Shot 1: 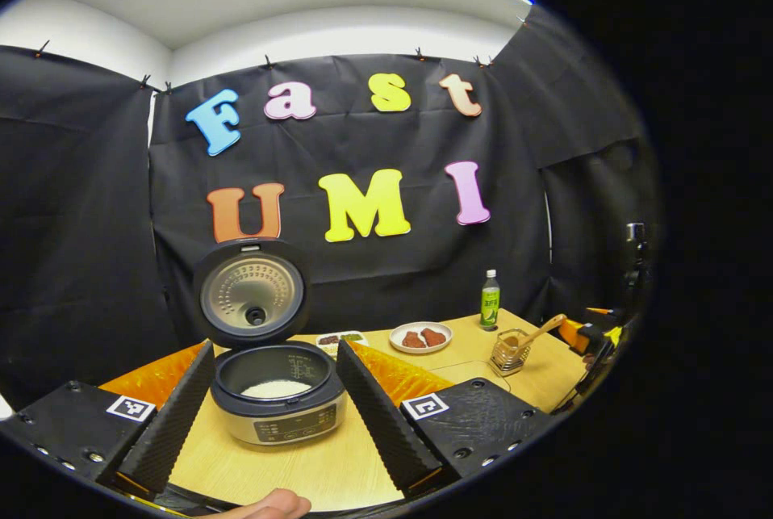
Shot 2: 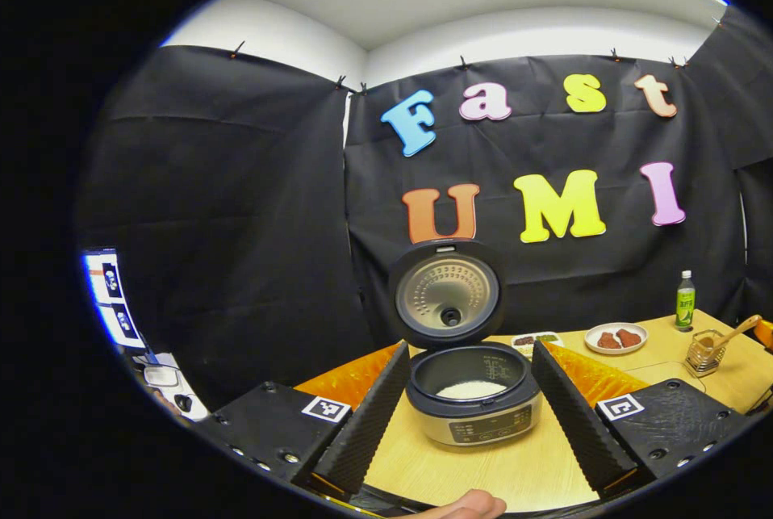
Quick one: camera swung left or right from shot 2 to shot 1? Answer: Right.
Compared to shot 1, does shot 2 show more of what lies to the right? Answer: No.
